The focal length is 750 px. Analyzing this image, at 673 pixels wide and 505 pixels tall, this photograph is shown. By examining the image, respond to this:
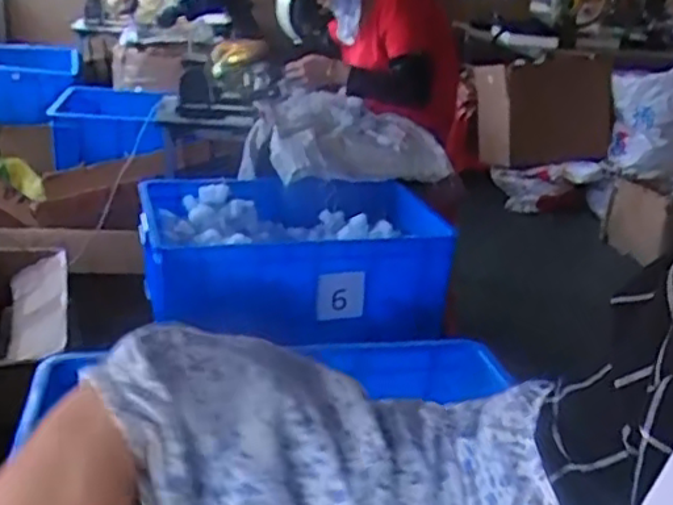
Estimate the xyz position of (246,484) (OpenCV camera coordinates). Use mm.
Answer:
(-38, 99, 321)

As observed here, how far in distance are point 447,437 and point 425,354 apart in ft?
2.344

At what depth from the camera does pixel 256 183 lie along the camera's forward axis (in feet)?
5.482

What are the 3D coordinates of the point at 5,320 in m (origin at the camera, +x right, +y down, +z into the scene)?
(-0.798, 0.163, 1.819)

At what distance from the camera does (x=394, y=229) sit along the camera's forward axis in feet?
5.707

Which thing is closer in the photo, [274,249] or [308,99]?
[274,249]

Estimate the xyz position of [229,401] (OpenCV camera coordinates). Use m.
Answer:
(-0.046, 0.064, 0.321)

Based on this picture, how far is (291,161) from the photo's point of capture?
5.926 feet

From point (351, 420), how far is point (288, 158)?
1.500 meters

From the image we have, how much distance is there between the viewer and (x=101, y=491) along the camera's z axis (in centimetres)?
28.9

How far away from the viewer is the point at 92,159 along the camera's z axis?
80.73 inches

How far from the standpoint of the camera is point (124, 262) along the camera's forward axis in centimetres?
199.9

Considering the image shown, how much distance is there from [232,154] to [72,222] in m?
0.443

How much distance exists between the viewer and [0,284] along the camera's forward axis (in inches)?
65.59

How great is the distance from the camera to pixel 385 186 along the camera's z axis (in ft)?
6.192

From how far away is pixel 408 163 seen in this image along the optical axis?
195.1 centimetres

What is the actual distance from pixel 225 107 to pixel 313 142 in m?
0.272

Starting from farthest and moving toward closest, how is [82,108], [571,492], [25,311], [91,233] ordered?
[82,108] → [91,233] → [25,311] → [571,492]

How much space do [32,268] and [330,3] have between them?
41.90 inches

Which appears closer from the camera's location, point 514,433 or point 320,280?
point 514,433

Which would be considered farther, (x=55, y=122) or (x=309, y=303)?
(x=55, y=122)

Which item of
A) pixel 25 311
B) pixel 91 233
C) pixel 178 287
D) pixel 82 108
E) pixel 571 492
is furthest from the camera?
pixel 82 108

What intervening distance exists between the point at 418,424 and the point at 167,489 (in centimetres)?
13.1
